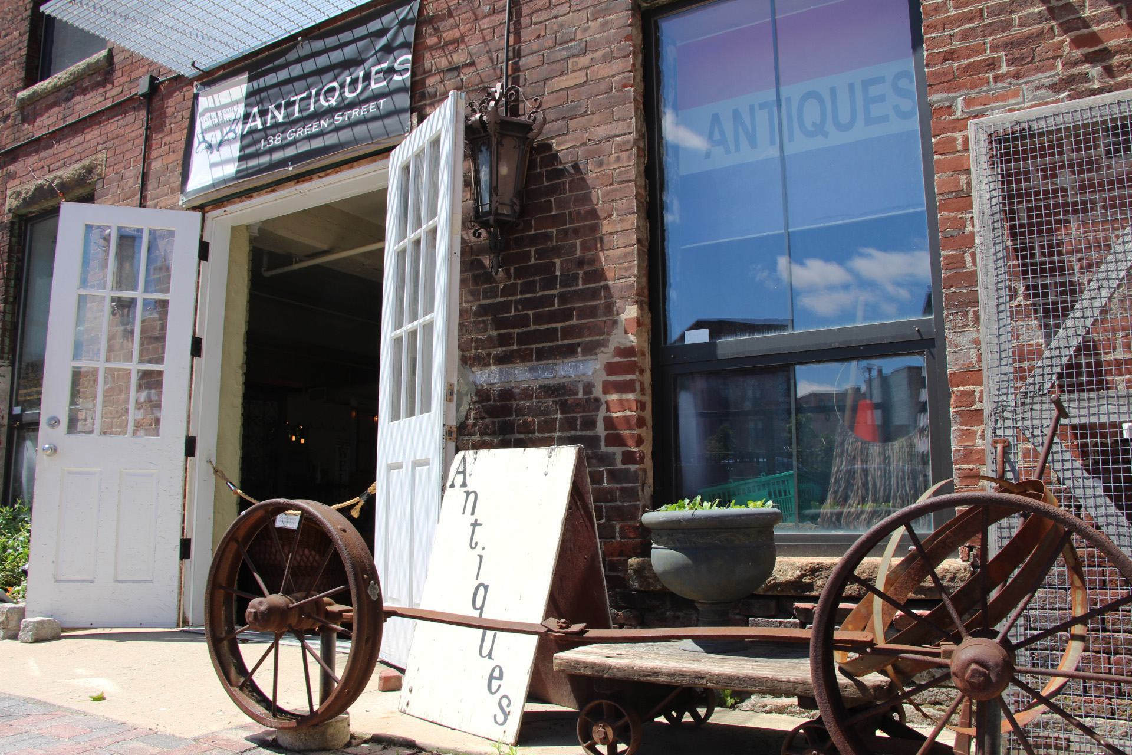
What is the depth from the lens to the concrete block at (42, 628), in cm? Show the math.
Opposite edges: (19, 632), (61, 627)
Physical span parallel to the image plane ≈ 24.4 cm
Span in pixels = sqrt((61 - 19)^2 + (632 - 627)^2) = 42 px
Focal length ≈ 790 px
Depth = focal length * physical span / span in pixels = 790 * 24.4 / 42 = 459.0 cm
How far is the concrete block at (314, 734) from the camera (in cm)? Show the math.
Opposite edges: (277, 742), (349, 723)
Physical span parallel to the image plane ≈ 24.3 cm
Span in pixels = sqrt((349 - 277)^2 + (742 - 723)^2) = 74 px
Depth = focal length * physical span / span in pixels = 790 * 24.3 / 74 = 259.4 cm
